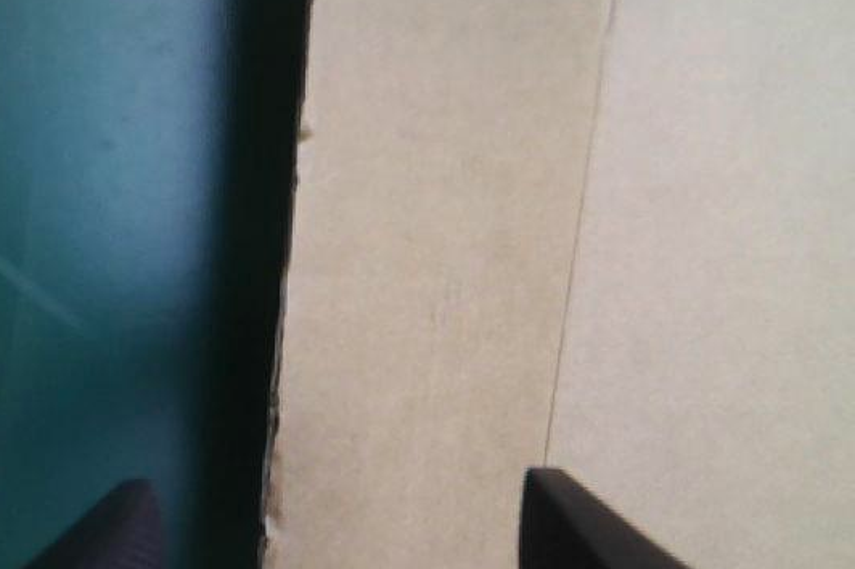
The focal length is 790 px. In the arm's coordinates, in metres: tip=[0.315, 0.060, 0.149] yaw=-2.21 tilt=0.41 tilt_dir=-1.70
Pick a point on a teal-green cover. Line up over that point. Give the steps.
Teal-green cover: pixel (18, 217)
Where the gripper would land: (223, 405)
Offset right in the picture ≈ -0.042 m
Offset up in the picture ≈ 0.047 m
Picture right, in the arm's axes = (cos(yaw), sin(yaw)) = (cos(-2.21), sin(-2.21)) = (-0.597, -0.803)
Picture up, in the arm's axes = (-sin(yaw), cos(yaw)) = (0.803, -0.597)
Move = offset right × picture right + offset up × picture up = -0.042 × (-0.597, -0.803) + 0.047 × (0.803, -0.597) = (0.063, 0.006) m
Target = tip + move = (0.315, 0.060) + (0.063, 0.006) = (0.378, 0.066) m
Length of the move = √(0.063² + 0.006²) = 0.063 m
Lined up before the move (within 0.02 m)? 0.063 ≥ 0.02, so no
